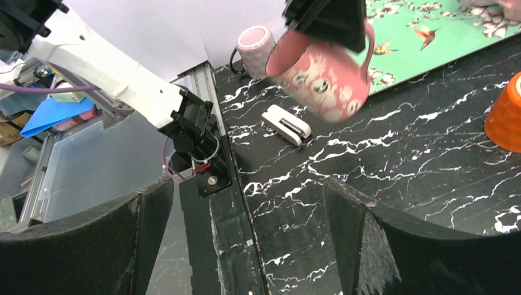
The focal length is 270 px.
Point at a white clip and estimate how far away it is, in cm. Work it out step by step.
Location: (288, 125)
Opposite edges: (266, 111), (307, 138)
Size in the image = √((307 − 266)² + (138 − 111)²) = 49 px
Physical size ≈ 9.9 cm
Depth = focal length × physical size ÷ size in the image = 270 × 9.9 ÷ 49 = 54.6 cm
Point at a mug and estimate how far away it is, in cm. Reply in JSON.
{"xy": [311, 67], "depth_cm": 29.3}
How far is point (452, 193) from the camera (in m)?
0.372
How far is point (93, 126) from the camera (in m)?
0.782
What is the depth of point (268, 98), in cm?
59.3
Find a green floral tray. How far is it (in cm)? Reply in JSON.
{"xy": [429, 33], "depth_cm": 52.7}
